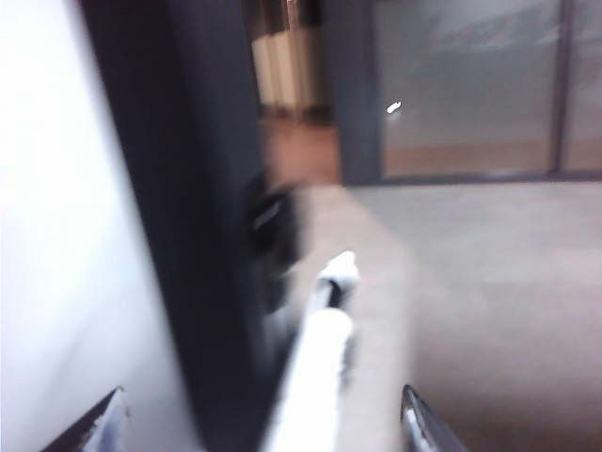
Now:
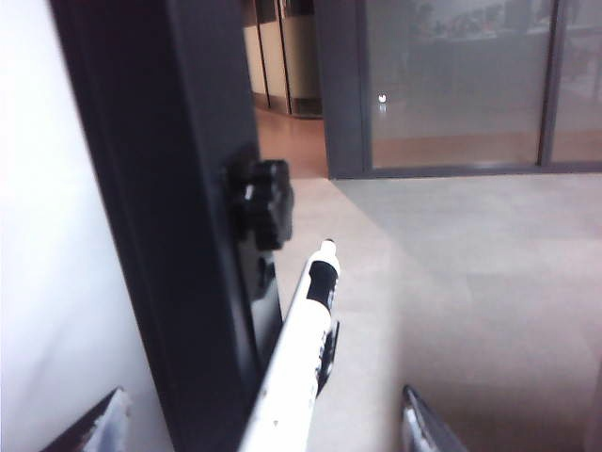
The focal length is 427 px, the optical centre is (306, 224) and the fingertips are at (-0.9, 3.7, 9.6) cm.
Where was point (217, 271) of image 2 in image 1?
[232, 290]
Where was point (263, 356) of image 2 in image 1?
[276, 363]
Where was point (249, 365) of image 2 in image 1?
[263, 372]
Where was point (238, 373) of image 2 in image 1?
[252, 379]
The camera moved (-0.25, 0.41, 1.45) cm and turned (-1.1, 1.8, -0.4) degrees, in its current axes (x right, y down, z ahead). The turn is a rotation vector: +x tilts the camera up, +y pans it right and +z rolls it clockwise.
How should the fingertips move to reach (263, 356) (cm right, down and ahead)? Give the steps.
In image 1: (276, 363)
Lens distortion: small
Without the rotation = (276, 363) rotated by (1.1, -1.8, 0.4) degrees = (262, 354)
Disparity in y = 354 − 356 = -2 px, too small to triangulate
Estimated depth ≈ 13.6 cm
Right of the camera = (x − centre x) × depth / focal length = (263 − 306) × 13.6 / 427 = -1.4 cm
Down from the camera = (y − centre y) × depth / focal length = (356 − 224) × 13.6 / 427 = 4.2 cm
Offset = (right, down, depth) − fingertips = (-1.4, 4.2, 13.6) − (-0.9, 3.7, 9.6) = (-0.5, 0.5, 4.0) cm
Between the fingers? no
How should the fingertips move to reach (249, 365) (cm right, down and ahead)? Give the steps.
In image 1: (263, 372)
Lens distortion: small
Without the rotation = (263, 372) rotated by (1.1, -1.8, 0.4) degrees = (249, 363)
Disparity in y = 363 − 365 = -2 px, too small to triangulate
Estimated depth ≈ 12.7 cm
Right of the camera = (x − centre x) × depth / focal length = (249 − 306) × 12.7 / 427 = -1.7 cm
Down from the camera = (y − centre y) × depth / focal length = (365 − 224) × 12.7 / 427 = 4.2 cm
Offset = (right, down, depth) − fingertips = (-1.7, 4.2, 12.7) − (-0.9, 3.7, 9.6) = (-0.8, 0.5, 3.1) cm
Between the fingers? no
